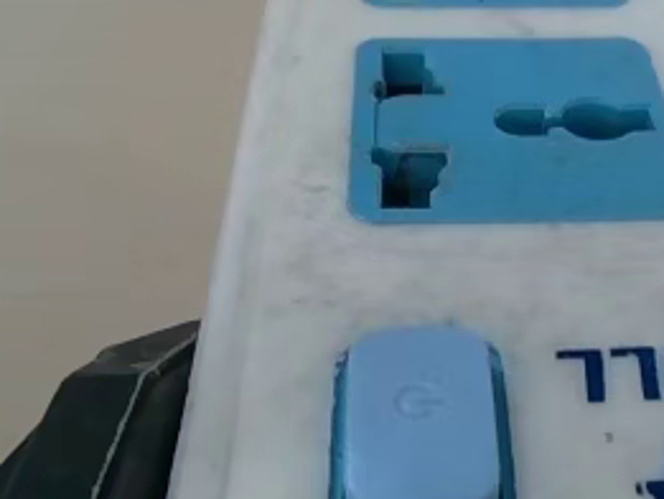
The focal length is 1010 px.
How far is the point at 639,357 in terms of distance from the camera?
0.072 meters

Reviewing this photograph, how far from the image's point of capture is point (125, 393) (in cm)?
7.5

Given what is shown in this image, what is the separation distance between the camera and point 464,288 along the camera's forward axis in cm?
7.9

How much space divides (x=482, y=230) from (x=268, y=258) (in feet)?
0.059

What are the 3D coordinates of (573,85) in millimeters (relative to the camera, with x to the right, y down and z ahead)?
(25, -17, 102)

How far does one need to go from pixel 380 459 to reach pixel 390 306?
0.016 m

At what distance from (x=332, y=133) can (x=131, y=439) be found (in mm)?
38

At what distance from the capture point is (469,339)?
7.1cm

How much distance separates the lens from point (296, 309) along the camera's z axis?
0.258 ft

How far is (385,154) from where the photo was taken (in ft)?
0.311

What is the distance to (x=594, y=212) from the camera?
8.5 cm

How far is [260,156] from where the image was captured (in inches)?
3.74

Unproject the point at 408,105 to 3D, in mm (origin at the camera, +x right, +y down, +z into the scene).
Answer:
(8, -14, 100)

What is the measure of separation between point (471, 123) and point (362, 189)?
0.015 m

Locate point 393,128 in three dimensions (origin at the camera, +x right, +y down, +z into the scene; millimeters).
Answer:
(6, -12, 97)

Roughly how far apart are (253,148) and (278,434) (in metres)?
0.034

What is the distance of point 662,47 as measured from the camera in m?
0.106
